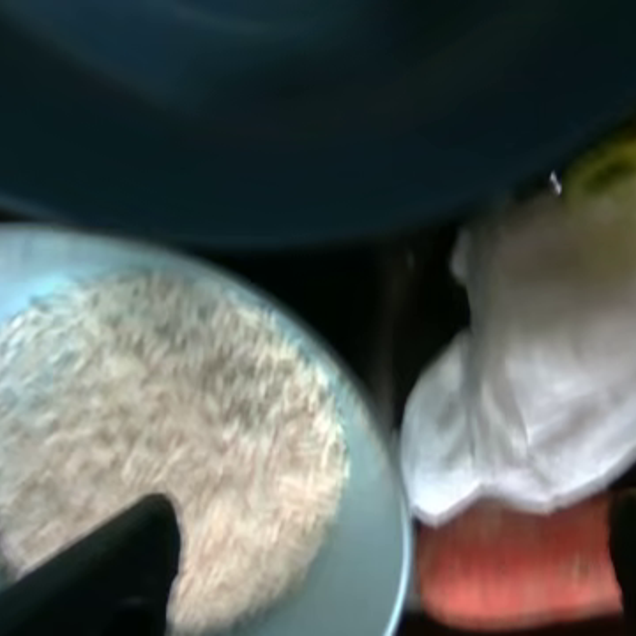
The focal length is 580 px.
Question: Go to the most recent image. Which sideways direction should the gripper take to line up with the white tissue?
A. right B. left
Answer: A

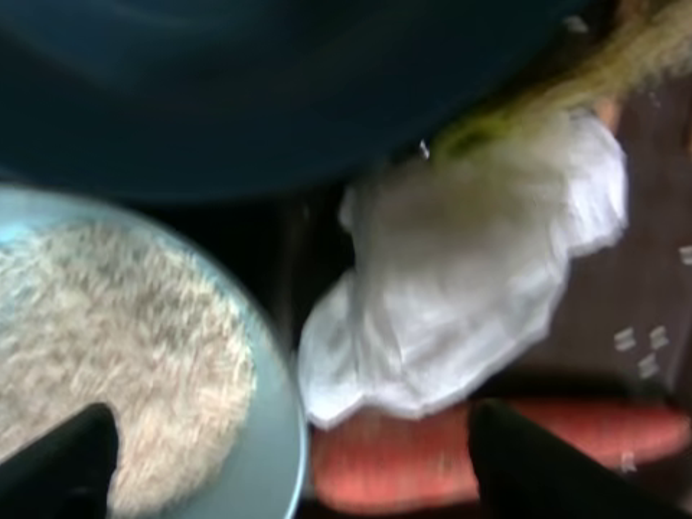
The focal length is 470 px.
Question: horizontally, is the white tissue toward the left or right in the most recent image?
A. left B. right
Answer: B

